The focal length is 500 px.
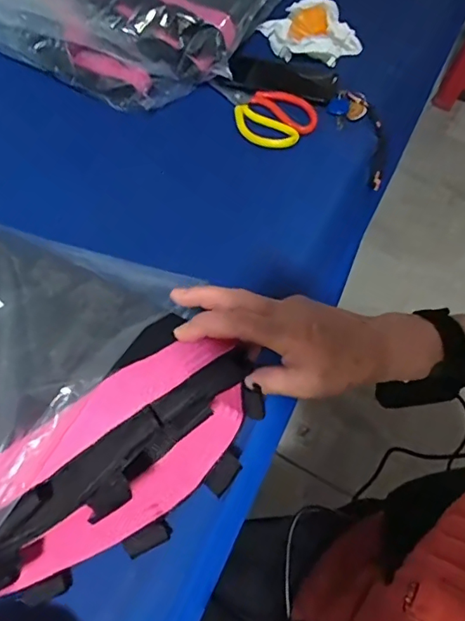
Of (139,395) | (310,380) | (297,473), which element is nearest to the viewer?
(139,395)

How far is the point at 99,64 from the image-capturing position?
67.6 centimetres

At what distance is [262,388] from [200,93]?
51.3cm

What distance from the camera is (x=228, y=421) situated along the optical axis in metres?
0.415

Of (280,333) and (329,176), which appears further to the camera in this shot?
(329,176)

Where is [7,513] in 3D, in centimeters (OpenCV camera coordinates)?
(-14.2, 12.7, 32.5)

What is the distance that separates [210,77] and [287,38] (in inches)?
6.19

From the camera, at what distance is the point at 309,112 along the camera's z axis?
68.4cm

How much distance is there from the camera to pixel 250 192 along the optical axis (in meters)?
0.853

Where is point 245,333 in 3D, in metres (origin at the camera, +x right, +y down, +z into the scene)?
(0.009, 0.016, 0.372)

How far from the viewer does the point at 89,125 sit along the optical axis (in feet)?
2.804

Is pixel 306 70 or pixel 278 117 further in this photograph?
pixel 306 70

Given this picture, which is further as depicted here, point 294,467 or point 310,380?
point 294,467

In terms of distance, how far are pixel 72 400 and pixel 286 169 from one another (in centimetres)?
56.9

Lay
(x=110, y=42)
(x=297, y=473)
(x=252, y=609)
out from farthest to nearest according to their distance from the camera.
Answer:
(x=297, y=473), (x=110, y=42), (x=252, y=609)

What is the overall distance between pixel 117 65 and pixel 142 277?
37.7 centimetres

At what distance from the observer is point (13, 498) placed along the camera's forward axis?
0.327 m

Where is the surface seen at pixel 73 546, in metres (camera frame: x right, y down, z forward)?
(-0.123, 0.180, 0.398)

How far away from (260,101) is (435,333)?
1.464 ft

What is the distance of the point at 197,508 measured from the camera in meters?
0.478

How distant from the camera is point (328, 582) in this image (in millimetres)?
434

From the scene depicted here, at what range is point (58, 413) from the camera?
1.118 ft

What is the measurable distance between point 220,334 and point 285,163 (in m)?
0.486
